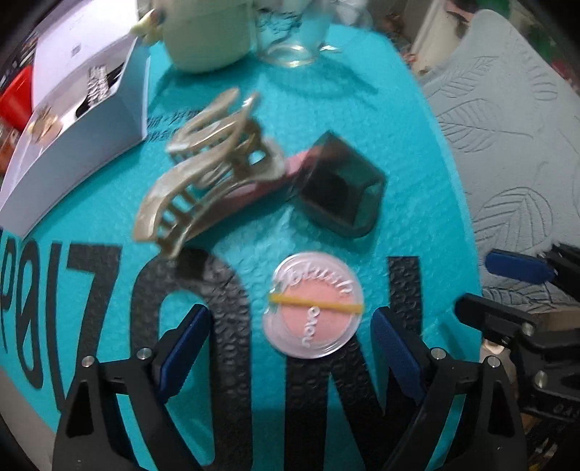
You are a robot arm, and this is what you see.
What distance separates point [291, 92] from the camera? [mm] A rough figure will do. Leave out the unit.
166

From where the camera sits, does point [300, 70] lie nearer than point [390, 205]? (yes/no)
no

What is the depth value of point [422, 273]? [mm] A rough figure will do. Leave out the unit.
125

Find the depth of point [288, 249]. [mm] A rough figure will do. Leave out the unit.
128

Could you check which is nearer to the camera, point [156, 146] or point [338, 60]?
point [156, 146]

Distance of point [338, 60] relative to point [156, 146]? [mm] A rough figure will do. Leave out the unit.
219

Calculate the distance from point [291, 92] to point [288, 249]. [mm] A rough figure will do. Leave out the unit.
144

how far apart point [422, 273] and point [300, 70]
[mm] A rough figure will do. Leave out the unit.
220

